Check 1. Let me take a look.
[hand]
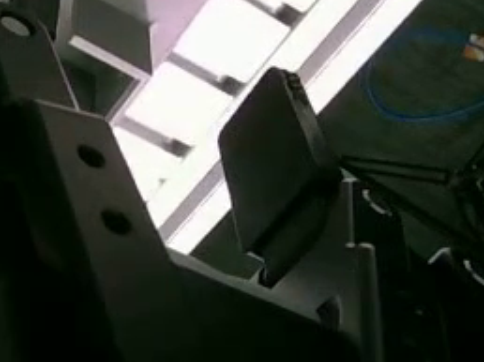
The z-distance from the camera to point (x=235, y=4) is 301 mm.
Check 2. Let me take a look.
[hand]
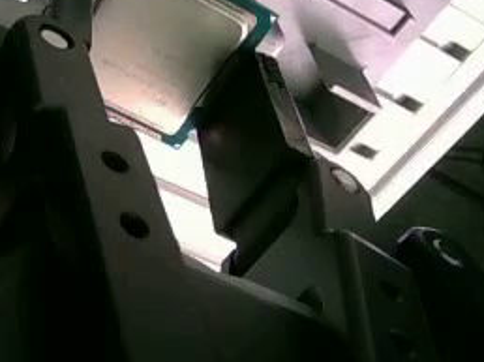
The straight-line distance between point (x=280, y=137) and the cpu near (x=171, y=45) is 32 mm.
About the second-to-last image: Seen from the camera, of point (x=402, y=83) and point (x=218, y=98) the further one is point (x=402, y=83).
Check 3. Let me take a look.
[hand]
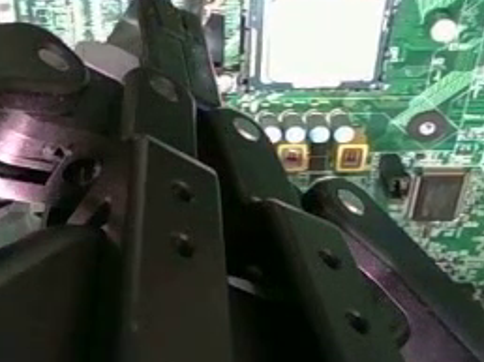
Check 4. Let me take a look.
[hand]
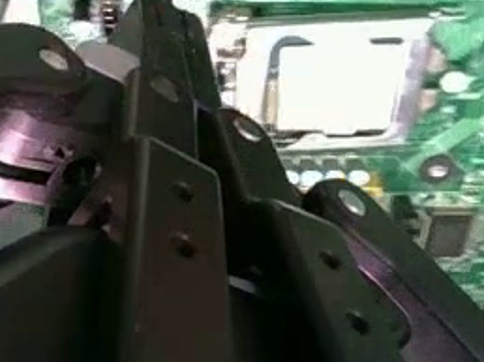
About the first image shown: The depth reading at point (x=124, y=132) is 335 mm.
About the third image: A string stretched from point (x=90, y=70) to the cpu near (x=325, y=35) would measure 105 mm.
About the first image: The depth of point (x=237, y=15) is 305 mm.
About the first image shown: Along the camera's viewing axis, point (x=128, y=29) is 278 mm out.
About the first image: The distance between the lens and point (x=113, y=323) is 69 mm.
